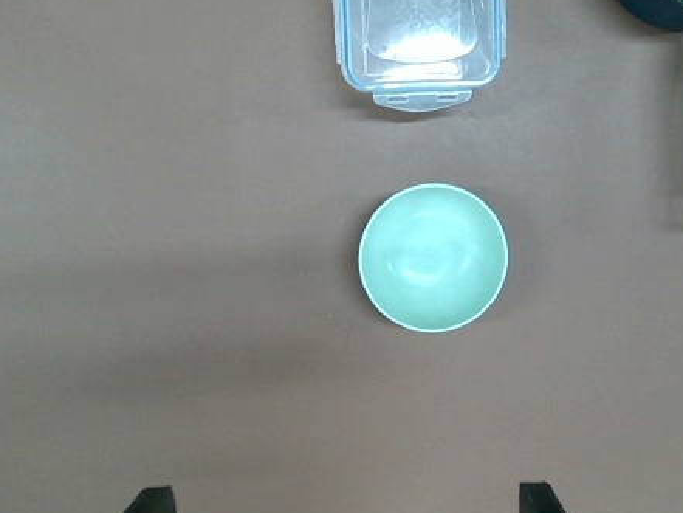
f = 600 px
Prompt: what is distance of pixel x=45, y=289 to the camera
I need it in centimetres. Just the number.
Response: 60.5

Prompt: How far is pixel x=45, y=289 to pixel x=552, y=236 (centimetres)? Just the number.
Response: 50.0

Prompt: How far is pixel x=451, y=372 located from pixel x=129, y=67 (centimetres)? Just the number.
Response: 42.5

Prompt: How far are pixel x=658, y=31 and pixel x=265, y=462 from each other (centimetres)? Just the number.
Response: 57.5

